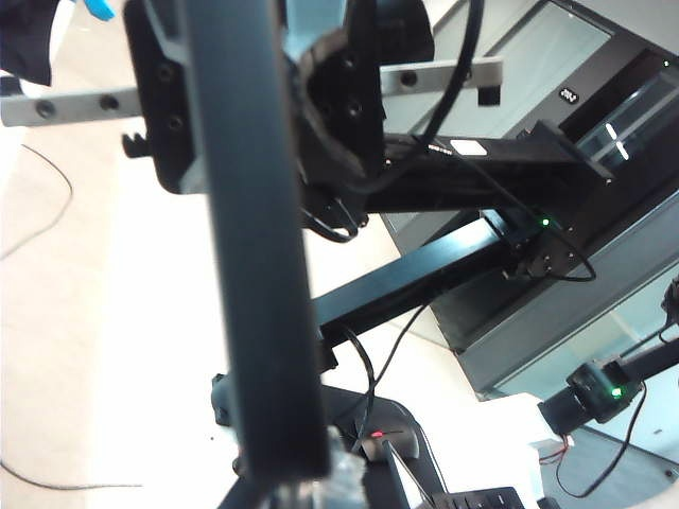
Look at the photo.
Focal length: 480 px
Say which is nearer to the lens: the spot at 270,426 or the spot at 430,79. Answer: The spot at 270,426.
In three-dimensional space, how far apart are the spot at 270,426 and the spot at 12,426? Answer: 50.6 inches.
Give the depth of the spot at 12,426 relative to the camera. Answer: 41.8 inches.
